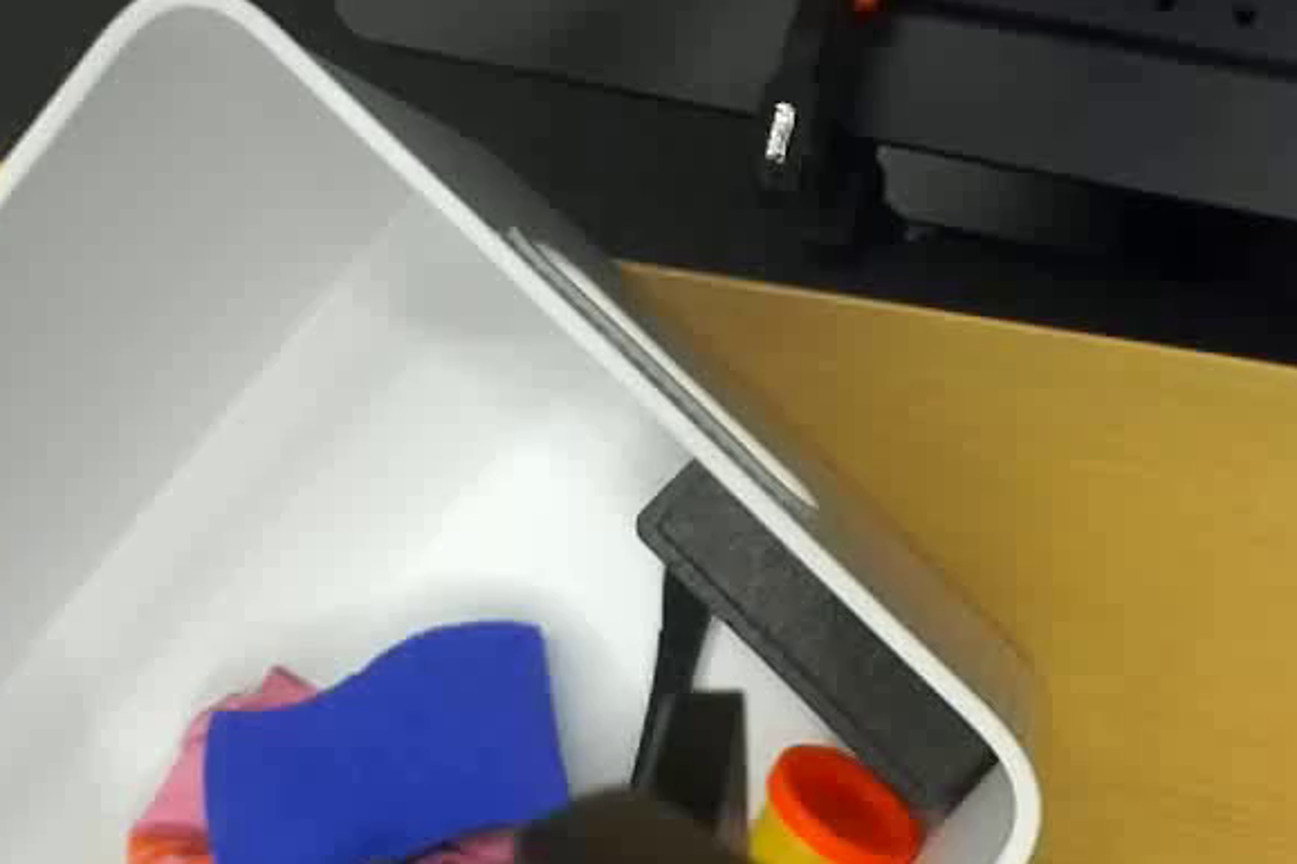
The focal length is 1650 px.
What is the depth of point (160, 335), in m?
0.495
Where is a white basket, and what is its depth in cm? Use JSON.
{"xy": [259, 416], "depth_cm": 55.9}
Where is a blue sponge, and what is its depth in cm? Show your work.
Pixel: (360, 775)
Opposite edges: (212, 834), (550, 700)
Span in the image = sqrt((550 - 212)^2 + (834 - 700)^2) = 364 px
Physical span: about 11.3 cm
Depth = focal length * physical span / span in the image = 1650 * 11.3 / 364 = 51.2 cm
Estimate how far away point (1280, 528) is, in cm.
50.3
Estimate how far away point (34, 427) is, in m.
0.480
